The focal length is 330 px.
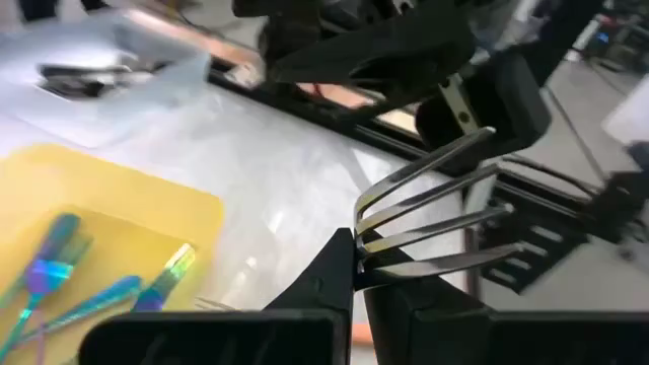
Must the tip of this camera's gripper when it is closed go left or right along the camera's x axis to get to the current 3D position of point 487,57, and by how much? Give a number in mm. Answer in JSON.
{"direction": "right", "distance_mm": 60}

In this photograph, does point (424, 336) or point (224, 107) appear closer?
point (424, 336)

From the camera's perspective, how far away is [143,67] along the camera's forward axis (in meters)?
0.535

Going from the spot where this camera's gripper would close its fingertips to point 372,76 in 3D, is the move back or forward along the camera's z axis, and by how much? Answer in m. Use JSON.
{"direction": "forward", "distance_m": 0.043}

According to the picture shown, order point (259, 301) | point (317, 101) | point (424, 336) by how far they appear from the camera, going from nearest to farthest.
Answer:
1. point (424, 336)
2. point (259, 301)
3. point (317, 101)

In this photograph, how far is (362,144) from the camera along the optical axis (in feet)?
1.814

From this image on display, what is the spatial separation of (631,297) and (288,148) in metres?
1.834

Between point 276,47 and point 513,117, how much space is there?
42.7 centimetres

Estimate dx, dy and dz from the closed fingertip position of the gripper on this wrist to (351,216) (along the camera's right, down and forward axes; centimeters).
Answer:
(2.1, 2.0, 31.1)

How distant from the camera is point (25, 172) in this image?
0.283 metres

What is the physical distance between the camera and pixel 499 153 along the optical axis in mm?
149

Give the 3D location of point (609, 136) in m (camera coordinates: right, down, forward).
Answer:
(2.773, -0.484, 3.184)

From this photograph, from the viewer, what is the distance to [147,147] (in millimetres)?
415

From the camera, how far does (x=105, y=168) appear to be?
293 mm

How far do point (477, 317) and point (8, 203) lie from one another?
380 mm

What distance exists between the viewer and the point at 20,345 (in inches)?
9.12

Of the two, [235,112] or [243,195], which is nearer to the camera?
[243,195]

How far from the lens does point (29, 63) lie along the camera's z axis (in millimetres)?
460

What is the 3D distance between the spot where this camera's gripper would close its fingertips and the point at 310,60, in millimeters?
71

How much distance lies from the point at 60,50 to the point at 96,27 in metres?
0.073

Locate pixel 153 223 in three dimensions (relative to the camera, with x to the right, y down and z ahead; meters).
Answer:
(-0.171, 0.037, 0.322)

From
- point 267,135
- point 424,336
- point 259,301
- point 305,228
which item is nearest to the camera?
point 424,336

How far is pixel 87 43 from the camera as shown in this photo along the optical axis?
0.529 m

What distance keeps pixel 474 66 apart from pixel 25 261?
36.6cm

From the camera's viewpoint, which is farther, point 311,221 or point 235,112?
point 235,112

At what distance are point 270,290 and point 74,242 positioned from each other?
182 mm

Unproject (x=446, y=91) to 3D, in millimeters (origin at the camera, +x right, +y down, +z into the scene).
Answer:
(56, -44, 153)
